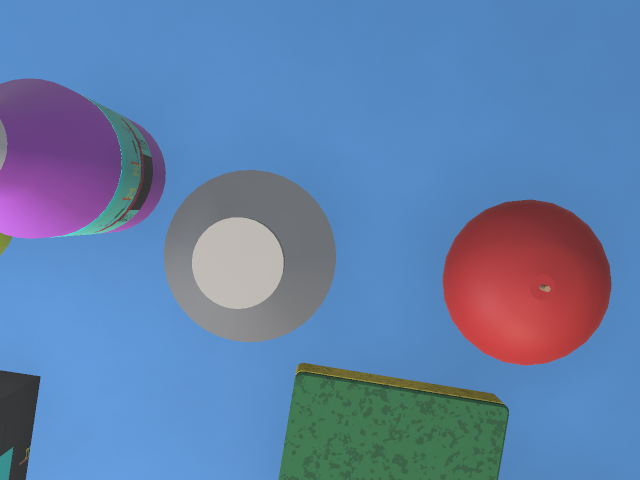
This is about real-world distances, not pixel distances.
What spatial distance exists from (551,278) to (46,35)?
0.278 meters

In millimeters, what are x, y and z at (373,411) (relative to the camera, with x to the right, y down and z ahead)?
(26, 82, 487)

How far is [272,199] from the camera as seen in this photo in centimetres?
37.1

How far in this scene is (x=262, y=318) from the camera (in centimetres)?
37.1

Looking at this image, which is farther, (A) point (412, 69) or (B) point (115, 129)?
(A) point (412, 69)

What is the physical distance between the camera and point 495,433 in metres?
0.487

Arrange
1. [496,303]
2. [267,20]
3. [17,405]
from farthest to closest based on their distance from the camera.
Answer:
1. [267,20]
2. [17,405]
3. [496,303]

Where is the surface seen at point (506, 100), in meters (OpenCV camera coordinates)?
(0.095, -0.071, 0.518)

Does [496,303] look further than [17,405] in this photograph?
No

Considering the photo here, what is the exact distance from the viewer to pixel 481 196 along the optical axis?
52.0 centimetres

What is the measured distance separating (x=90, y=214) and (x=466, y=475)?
0.223 meters

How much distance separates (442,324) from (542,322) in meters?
0.079

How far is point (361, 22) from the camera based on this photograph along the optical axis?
518 mm

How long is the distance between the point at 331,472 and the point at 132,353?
0.392 ft

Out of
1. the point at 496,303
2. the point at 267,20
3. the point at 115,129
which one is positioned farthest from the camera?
the point at 267,20

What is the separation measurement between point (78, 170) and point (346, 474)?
0.688ft

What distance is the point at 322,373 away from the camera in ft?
1.622

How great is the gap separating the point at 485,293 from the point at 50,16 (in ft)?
0.851

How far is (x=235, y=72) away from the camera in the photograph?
51.8 centimetres

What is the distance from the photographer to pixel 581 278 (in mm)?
451

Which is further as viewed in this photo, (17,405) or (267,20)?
(267,20)

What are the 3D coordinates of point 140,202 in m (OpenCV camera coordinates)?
(-0.083, -0.017, 0.470)

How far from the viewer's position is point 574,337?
0.459 m
